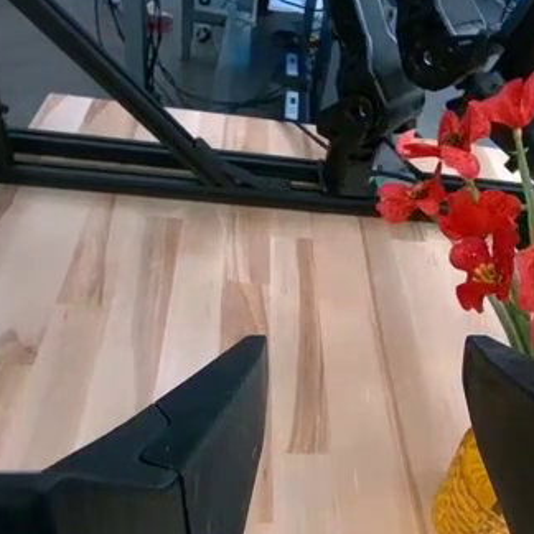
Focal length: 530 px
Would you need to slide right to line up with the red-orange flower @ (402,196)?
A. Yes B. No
A.
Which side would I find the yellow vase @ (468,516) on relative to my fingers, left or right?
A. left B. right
B.
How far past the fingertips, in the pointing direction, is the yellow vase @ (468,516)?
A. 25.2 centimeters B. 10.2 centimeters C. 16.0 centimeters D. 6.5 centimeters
C.
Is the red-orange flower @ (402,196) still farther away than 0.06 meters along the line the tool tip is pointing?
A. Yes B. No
A.
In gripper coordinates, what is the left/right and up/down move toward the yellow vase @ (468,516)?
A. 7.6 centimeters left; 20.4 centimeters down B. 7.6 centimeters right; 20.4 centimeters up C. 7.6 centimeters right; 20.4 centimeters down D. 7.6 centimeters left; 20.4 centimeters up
C.
